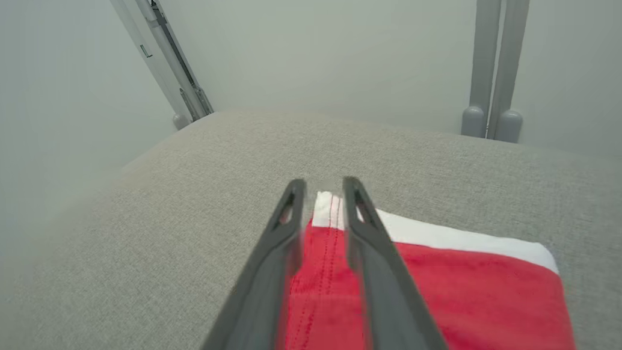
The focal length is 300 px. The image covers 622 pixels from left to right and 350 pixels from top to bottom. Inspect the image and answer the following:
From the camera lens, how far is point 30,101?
2.202 ft

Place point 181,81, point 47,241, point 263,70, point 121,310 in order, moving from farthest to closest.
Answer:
point 181,81
point 263,70
point 47,241
point 121,310

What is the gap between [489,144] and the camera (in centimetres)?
32.4

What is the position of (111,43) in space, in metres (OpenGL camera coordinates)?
(-0.525, 0.347, -0.762)

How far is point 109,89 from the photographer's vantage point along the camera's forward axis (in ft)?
2.589

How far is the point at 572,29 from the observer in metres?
0.424

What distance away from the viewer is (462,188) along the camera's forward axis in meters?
0.268

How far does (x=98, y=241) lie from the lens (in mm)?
349

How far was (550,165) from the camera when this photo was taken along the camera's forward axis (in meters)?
0.273

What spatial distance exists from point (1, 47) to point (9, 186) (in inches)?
12.48

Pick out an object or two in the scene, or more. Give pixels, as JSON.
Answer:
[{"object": "garment", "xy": [470, 285]}]

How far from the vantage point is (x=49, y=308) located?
29.7cm

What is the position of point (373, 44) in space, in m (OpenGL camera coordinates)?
(0.139, 0.286, -0.638)

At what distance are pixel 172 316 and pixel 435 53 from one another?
0.603m

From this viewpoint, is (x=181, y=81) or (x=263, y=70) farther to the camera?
(x=181, y=81)

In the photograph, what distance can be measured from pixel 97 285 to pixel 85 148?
0.652 m

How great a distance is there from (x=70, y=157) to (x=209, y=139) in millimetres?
545

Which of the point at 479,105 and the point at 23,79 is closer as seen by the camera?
the point at 479,105
